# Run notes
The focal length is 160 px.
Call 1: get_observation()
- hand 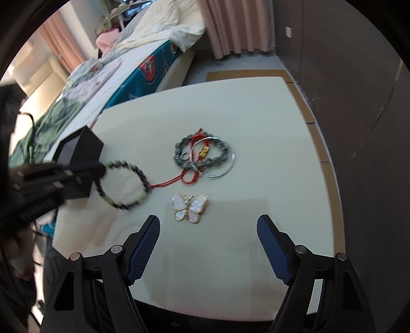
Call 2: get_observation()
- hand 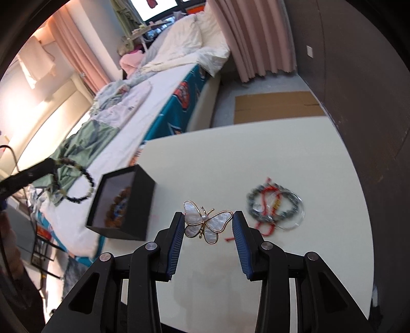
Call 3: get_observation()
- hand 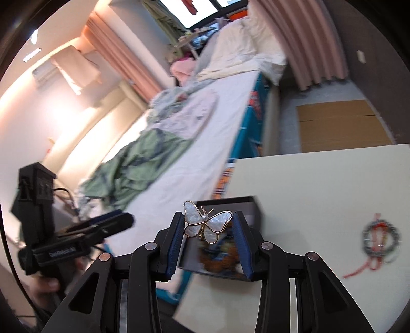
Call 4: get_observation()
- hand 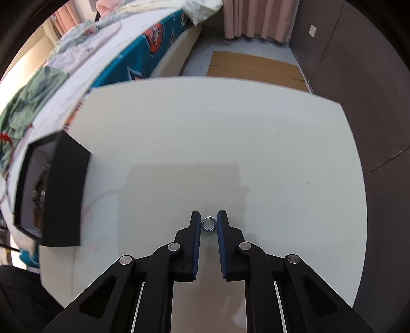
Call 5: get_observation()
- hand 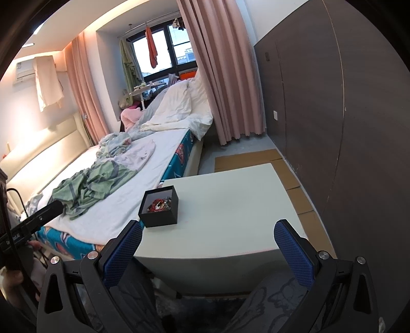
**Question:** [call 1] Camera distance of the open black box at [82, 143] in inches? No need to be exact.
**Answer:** Roughly 8 inches.

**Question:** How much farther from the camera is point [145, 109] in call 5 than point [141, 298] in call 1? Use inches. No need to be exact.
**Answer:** 71 inches.

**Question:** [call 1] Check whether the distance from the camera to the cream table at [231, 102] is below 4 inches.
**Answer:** No.

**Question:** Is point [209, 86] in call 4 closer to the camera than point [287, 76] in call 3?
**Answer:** Yes.

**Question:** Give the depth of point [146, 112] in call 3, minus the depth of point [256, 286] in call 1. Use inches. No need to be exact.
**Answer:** 77 inches.

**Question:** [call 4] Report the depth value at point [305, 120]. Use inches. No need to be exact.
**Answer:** Roughly 6 inches.

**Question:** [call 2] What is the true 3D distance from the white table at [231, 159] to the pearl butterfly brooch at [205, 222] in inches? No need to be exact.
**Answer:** Roughly 6 inches.

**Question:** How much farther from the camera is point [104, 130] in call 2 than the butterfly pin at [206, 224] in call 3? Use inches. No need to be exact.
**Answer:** 16 inches.

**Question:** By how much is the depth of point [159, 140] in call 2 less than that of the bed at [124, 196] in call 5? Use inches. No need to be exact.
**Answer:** 9 inches.

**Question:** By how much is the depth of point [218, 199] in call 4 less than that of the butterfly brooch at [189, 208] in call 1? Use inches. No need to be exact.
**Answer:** 1 inch.

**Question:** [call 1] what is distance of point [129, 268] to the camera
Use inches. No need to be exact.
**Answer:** Roughly 2 inches.

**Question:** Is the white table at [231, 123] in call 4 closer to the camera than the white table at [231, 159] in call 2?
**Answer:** Yes.

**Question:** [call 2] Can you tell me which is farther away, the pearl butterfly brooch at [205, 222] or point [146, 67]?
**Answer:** Point [146, 67].

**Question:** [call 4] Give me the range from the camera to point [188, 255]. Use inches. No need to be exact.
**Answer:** Roughly 3 inches.

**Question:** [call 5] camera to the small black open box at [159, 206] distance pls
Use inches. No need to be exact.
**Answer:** Roughly 19 inches.

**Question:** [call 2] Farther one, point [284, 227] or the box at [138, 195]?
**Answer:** The box at [138, 195].

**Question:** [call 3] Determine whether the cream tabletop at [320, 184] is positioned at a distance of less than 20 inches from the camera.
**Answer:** Yes.

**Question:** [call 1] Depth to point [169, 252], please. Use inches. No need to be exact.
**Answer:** Roughly 6 inches.

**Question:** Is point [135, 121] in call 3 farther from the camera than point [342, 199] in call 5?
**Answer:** Yes.

